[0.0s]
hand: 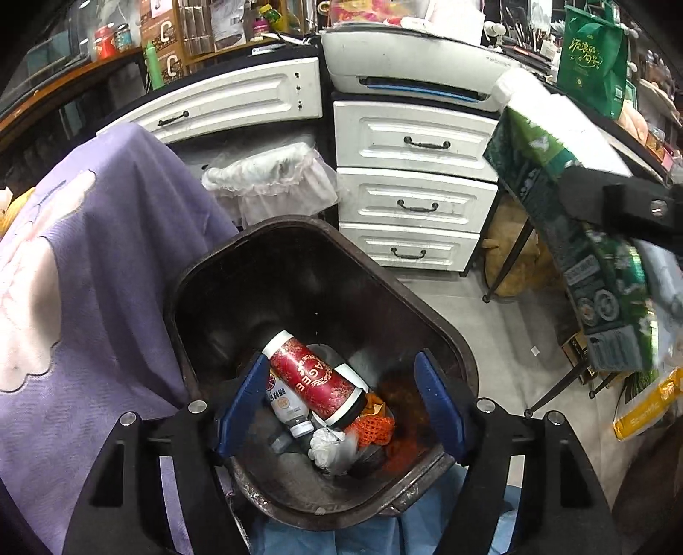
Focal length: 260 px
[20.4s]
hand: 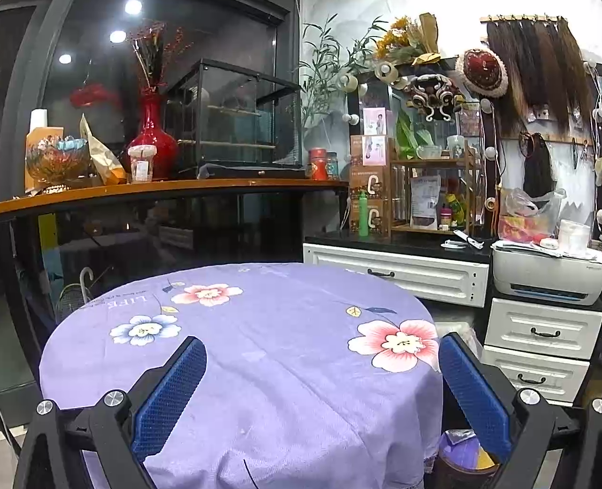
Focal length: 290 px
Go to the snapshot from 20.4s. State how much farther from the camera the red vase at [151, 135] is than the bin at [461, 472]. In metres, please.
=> 0.735
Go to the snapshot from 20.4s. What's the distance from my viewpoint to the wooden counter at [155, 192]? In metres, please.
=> 0.810
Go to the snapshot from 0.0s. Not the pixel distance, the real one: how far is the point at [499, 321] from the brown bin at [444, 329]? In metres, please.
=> 0.737
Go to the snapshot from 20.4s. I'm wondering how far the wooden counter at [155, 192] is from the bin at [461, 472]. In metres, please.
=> 0.992
